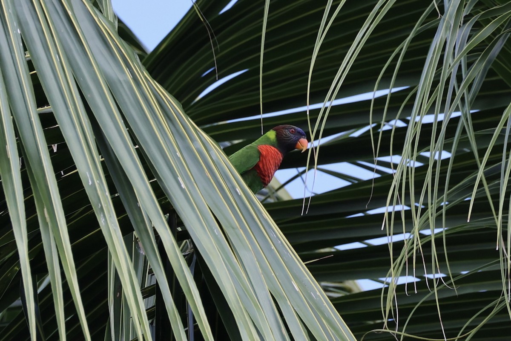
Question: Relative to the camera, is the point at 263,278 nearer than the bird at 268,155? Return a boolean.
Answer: True

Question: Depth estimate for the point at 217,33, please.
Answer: About 77.5 cm.

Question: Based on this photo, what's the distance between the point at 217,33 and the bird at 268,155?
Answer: About 32.8 cm.

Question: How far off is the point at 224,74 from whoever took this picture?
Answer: About 78.8 cm.

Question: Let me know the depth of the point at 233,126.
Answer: About 78.0 cm.

